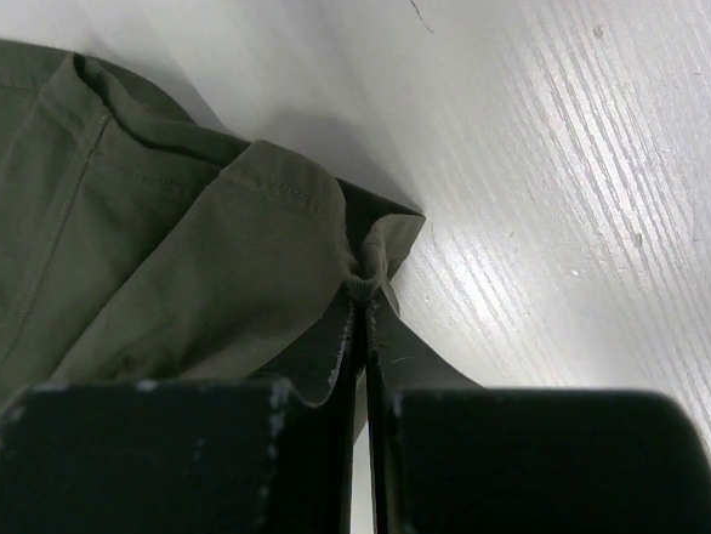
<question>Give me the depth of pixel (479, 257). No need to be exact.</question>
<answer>21 centimeters</answer>
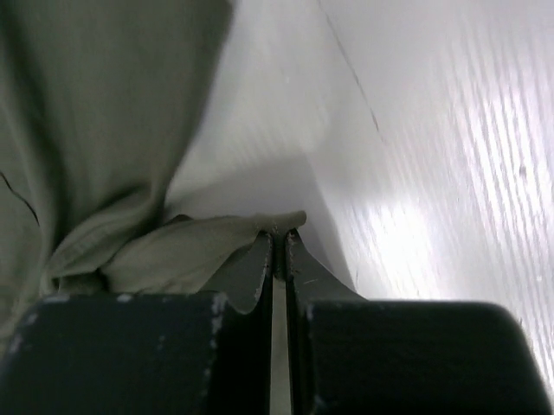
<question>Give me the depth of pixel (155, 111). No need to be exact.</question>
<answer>18 centimeters</answer>
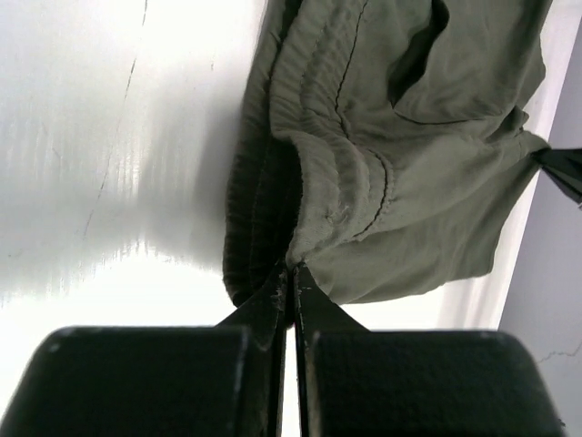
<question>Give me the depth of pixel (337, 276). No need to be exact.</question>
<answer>24 centimeters</answer>
